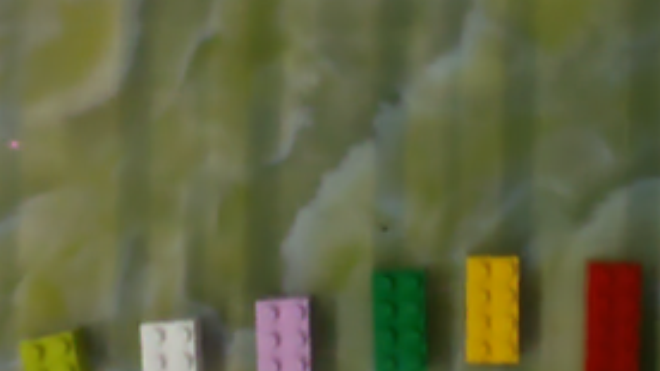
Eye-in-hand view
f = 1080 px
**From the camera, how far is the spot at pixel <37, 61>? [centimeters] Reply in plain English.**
Maybe 34.7 cm.

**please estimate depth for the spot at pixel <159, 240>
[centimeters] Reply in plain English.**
34.6 cm, roughly.

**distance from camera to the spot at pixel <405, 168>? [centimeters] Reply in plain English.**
It's 33.7 cm away.

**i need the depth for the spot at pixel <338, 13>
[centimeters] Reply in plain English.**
That's 33.6 cm.

